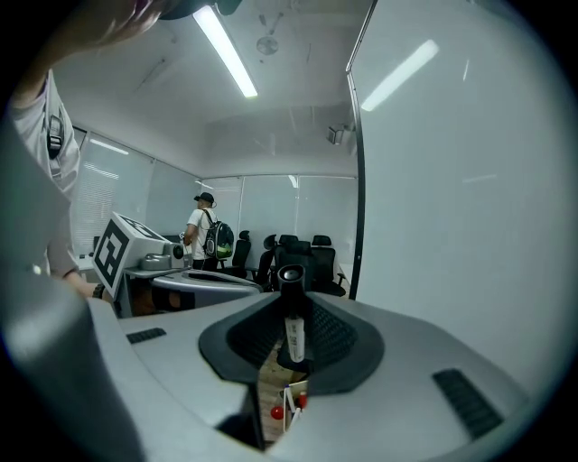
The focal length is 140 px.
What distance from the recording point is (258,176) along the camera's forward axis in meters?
2.536

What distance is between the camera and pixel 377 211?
0.540ft

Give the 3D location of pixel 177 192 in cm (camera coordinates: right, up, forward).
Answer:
(-228.2, 69.4, 220.0)

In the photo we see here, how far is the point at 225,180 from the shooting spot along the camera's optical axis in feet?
8.729

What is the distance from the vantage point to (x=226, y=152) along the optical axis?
2624 mm

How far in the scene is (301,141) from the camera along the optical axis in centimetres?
239.4

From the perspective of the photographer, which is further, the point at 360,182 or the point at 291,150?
the point at 291,150

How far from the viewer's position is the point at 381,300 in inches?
5.25

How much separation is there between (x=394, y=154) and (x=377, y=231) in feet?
0.318

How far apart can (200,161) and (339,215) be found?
3.199 meters

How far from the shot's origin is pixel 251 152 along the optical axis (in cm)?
253.6

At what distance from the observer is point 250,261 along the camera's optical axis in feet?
8.084

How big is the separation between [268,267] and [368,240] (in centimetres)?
170.1

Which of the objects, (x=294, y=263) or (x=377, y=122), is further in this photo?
(x=294, y=263)

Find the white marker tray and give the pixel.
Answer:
(288, 404)

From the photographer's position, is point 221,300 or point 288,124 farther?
point 288,124

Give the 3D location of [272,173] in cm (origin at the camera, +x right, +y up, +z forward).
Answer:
(-37.4, 102.5, 247.6)

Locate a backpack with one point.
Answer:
(223, 238)

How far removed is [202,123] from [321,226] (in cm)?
345.5
